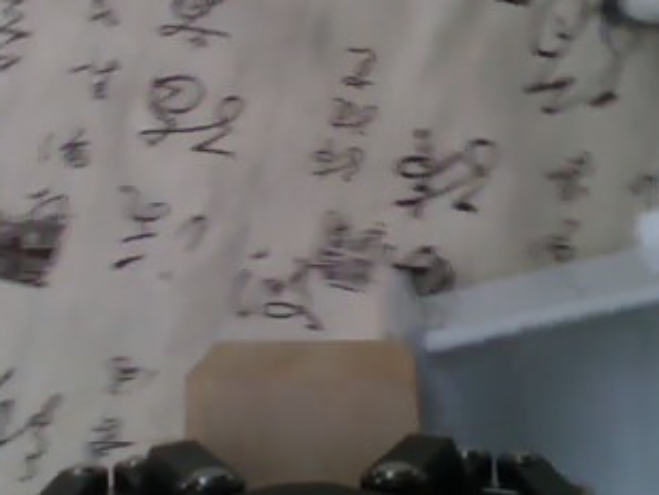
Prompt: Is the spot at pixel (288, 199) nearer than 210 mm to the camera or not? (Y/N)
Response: N.

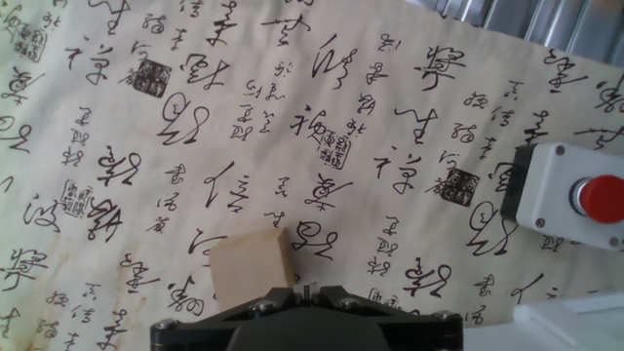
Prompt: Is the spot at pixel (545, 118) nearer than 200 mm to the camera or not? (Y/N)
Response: N.

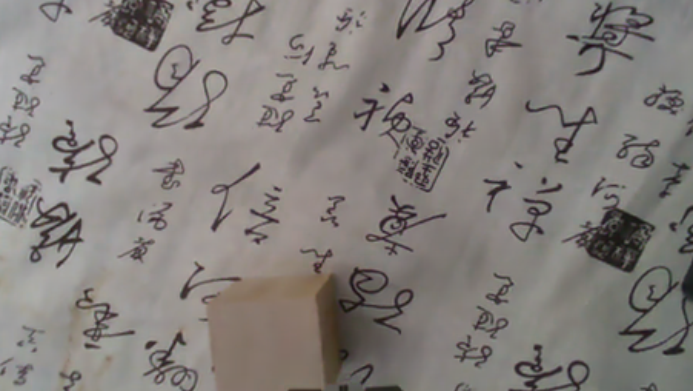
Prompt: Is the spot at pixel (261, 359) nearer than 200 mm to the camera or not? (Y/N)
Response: N.

